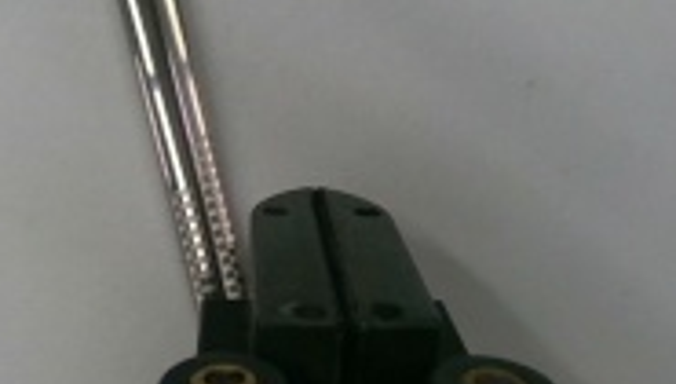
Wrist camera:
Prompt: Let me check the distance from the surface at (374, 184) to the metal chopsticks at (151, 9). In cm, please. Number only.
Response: 4.3

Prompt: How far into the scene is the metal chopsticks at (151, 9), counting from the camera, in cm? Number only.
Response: 11.8

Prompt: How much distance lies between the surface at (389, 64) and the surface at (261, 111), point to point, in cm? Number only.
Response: 2.0

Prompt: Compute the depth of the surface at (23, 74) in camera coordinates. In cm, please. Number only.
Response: 11.4

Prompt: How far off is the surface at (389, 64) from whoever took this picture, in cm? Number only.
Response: 12.0

